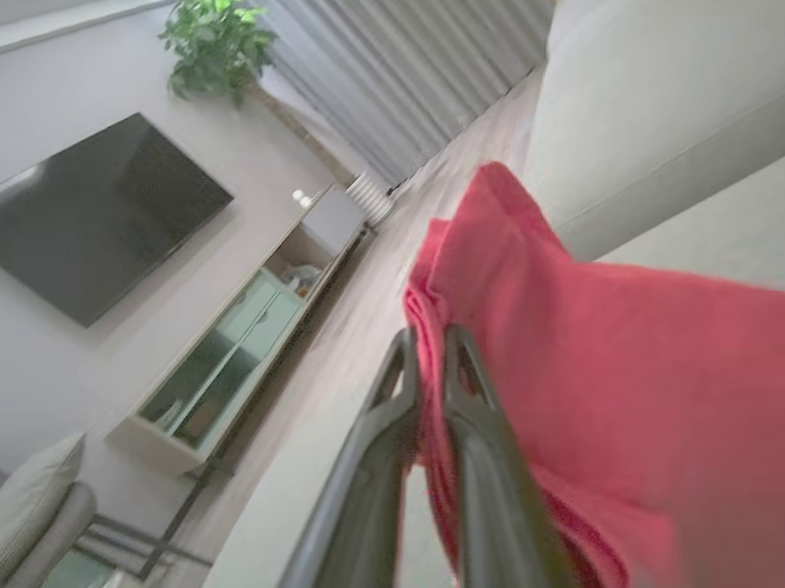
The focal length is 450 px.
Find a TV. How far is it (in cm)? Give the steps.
Location: (86, 215)
Edges: (43, 160), (146, 277)
Size in the image = sqrt((146 - 43)^2 + (277 - 160)^2) = 156 px
Actual size: about 73.0 cm
Distance from the camera = focal length * actual size / size in the image = 450 * 73.0 / 156 = 210.6 cm
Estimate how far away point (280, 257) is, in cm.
298.1
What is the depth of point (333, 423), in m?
0.575
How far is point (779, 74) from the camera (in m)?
0.426
